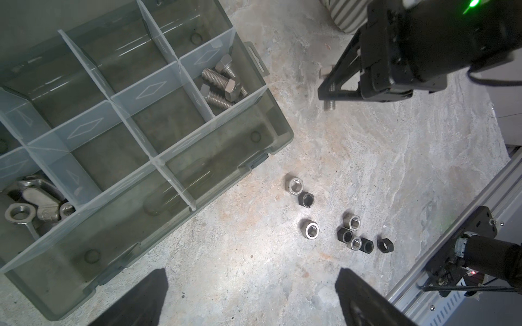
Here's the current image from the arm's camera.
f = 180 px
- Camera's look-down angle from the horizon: 71 degrees
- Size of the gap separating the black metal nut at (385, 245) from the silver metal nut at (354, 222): 5.7 centimetres
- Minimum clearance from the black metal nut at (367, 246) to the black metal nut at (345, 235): 2.5 centimetres
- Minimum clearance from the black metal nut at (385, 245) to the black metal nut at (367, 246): 2.2 centimetres
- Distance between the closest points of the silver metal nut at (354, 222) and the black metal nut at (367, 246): 2.1 centimetres
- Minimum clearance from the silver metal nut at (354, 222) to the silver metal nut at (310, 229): 6.8 centimetres
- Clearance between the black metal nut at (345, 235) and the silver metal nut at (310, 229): 4.3 centimetres
